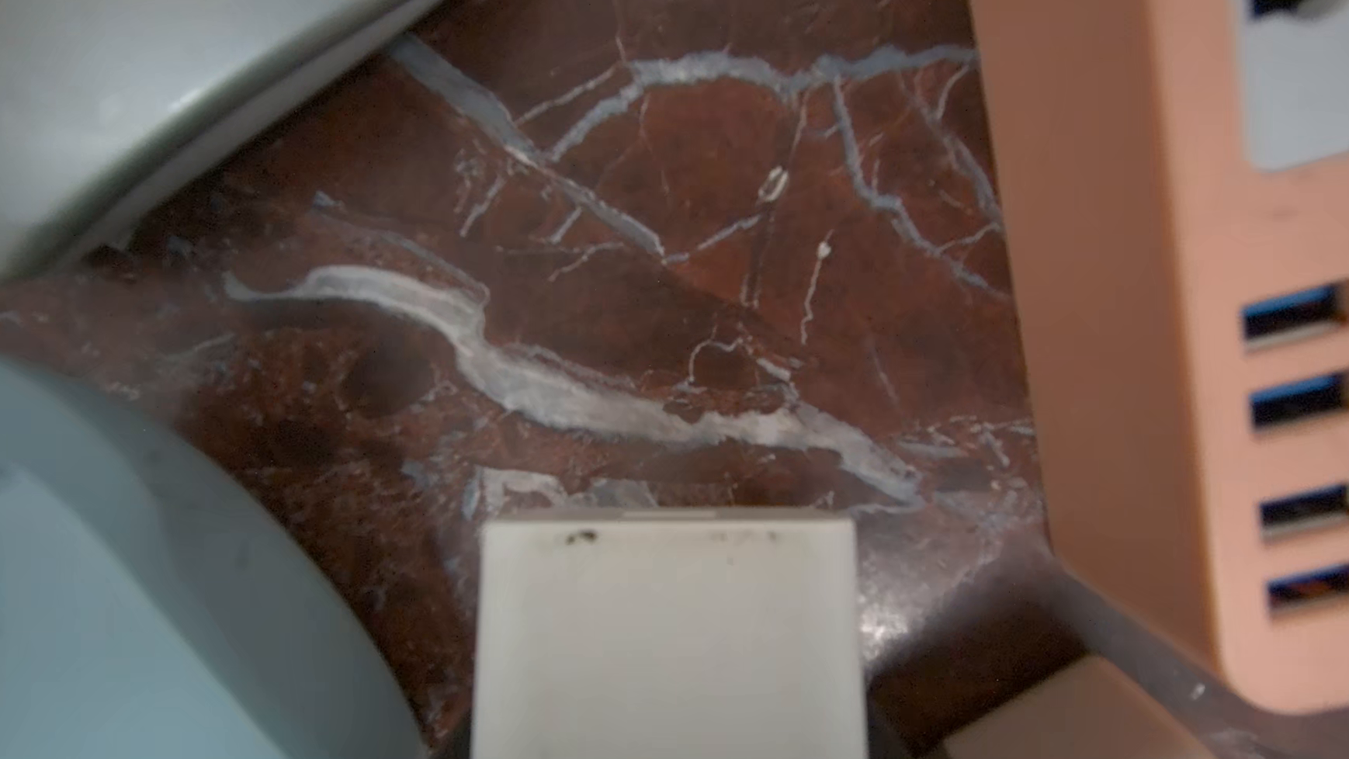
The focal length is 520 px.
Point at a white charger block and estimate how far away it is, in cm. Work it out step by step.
Location: (669, 670)
Opposite edges: (476, 676), (862, 676)
Size in pixels = 862 - 476 = 386 px
Actual size ≈ 4.3 cm
Distance = focal length · actual size / size in pixels = 520 · 4.3 / 386 = 5.8 cm
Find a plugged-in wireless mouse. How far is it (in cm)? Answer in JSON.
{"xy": [130, 36], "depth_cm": 6.5}
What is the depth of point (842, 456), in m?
0.093
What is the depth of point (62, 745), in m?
0.065
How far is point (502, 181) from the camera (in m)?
0.088
